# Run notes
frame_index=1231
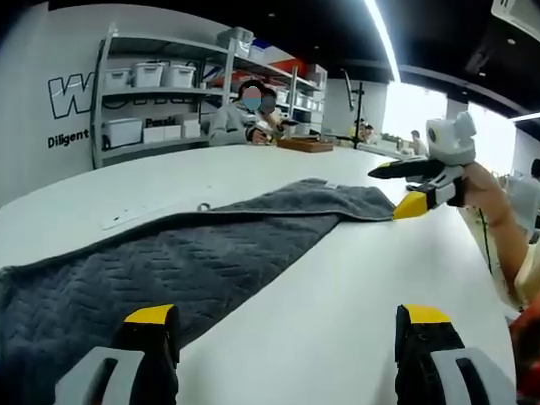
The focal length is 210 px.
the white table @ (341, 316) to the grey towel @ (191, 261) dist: 161 millimetres.
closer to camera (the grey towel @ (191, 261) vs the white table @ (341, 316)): The white table.
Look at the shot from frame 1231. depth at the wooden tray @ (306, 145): 1185 millimetres.
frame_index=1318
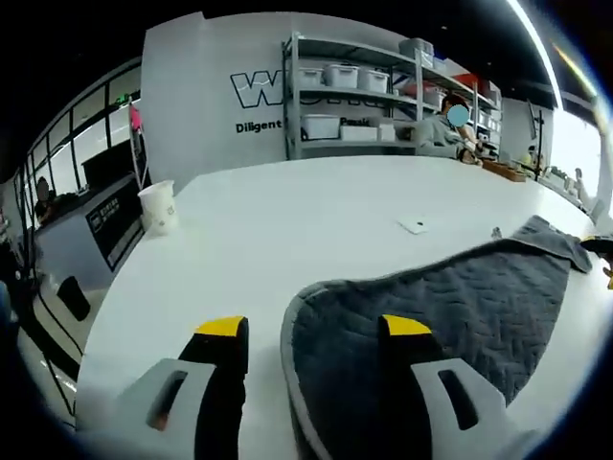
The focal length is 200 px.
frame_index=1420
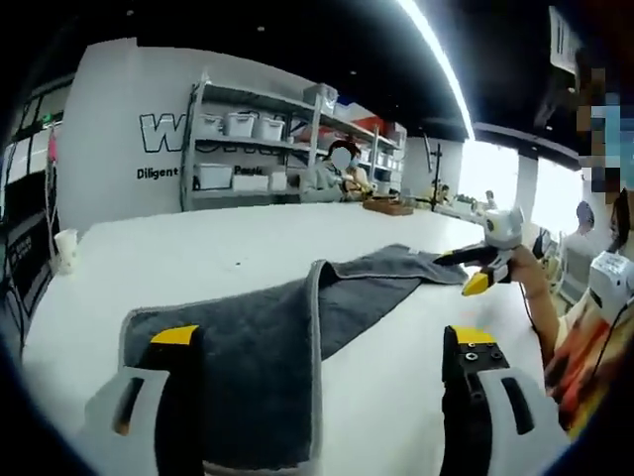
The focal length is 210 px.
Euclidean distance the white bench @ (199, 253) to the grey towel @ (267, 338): 314 millimetres.
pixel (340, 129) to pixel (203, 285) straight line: 3692 millimetres.
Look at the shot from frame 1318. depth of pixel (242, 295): 184 millimetres.
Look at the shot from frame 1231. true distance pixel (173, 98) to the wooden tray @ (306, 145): 2146 millimetres.
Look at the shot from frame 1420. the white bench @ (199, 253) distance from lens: 427 millimetres.
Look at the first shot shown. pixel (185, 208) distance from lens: 360 millimetres.
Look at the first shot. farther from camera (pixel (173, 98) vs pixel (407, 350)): Pixel (173, 98).
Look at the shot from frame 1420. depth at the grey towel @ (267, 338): 215 millimetres.
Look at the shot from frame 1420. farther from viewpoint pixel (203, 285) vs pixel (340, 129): Pixel (340, 129).
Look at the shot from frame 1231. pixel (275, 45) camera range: 3534 millimetres.
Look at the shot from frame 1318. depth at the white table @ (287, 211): 352 millimetres.
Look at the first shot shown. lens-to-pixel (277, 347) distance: 135 millimetres.
